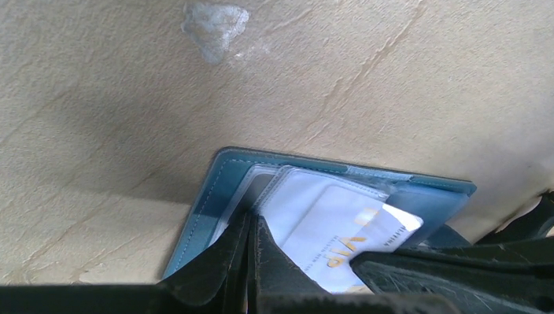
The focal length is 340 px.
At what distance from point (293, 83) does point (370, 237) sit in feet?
0.327

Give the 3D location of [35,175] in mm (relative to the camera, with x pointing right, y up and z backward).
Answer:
(-77, -6, -105)

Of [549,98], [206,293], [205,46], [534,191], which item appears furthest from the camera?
[534,191]

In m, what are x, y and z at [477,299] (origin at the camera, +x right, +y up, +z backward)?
(0.095, -0.067, -0.160)

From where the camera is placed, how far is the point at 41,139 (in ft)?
0.316

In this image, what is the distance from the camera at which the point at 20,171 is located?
102 millimetres

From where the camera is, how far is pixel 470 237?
269 millimetres

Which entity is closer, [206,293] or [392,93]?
[206,293]

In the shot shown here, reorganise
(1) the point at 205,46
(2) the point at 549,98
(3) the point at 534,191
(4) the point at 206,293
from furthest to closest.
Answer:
1. (3) the point at 534,191
2. (2) the point at 549,98
3. (1) the point at 205,46
4. (4) the point at 206,293

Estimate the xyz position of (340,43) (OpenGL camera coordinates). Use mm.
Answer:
(19, 34, -103)

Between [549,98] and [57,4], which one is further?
[549,98]

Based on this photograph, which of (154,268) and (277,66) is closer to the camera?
(277,66)

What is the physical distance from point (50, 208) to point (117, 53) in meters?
0.068

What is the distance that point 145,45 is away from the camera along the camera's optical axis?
0.086 meters

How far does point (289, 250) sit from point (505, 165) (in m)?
0.134

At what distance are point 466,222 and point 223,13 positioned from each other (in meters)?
0.230

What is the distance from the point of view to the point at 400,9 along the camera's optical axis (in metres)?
0.101

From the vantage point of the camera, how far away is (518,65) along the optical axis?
0.135m

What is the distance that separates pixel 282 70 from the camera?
0.104 meters

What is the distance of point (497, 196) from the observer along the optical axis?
8.82 inches

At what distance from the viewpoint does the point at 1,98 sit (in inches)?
3.33

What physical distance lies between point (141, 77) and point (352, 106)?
72mm

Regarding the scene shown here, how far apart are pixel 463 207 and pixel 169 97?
20.0 centimetres
